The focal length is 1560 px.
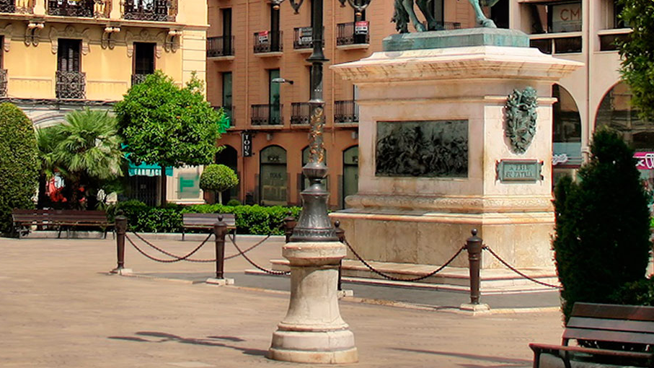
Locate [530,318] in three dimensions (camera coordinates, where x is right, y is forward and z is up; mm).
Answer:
(2560, 19643, -1697)

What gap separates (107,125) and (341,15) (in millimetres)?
18395

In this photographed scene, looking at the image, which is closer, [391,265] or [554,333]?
[554,333]

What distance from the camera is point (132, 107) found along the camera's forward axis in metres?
48.2

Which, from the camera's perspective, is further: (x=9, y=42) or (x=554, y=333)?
(x=9, y=42)

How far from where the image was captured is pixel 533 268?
73.2ft

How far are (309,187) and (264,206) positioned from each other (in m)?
31.8

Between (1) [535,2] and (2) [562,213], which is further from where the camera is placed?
(1) [535,2]

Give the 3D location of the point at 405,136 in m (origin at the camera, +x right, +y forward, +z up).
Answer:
(1.16, 23.10, 0.71)

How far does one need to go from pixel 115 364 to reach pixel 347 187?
48.2 meters

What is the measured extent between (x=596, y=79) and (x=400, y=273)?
1157 inches

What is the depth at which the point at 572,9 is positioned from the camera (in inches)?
2053

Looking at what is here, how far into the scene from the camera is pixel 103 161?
46.9 metres

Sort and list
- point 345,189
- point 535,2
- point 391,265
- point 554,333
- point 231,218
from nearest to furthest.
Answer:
point 554,333 → point 391,265 → point 231,218 → point 535,2 → point 345,189

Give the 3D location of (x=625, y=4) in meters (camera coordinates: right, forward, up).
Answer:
(3.79, 19.59, 2.28)

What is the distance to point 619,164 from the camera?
1380cm

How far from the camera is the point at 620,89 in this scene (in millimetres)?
50170

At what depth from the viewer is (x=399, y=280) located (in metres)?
22.8

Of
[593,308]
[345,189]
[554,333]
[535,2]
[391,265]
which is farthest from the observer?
[345,189]

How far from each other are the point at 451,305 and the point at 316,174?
557cm

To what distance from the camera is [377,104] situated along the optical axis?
927 inches

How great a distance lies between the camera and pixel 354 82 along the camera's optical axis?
24330 millimetres

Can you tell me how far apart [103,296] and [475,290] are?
239 inches
